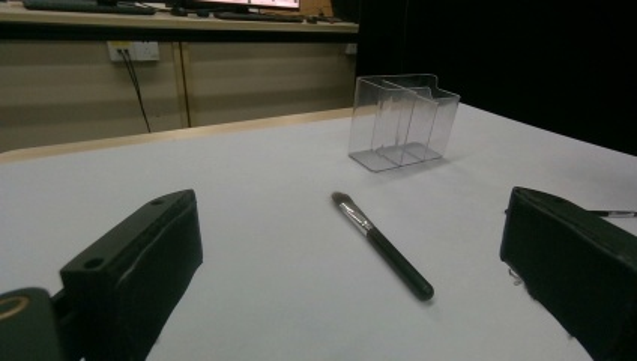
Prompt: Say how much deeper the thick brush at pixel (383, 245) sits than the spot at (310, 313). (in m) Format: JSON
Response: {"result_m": 0.053}

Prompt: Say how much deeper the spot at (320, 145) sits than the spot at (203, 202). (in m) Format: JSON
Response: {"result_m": 0.144}

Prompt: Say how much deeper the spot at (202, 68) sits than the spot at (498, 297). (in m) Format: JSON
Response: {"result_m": 1.207}

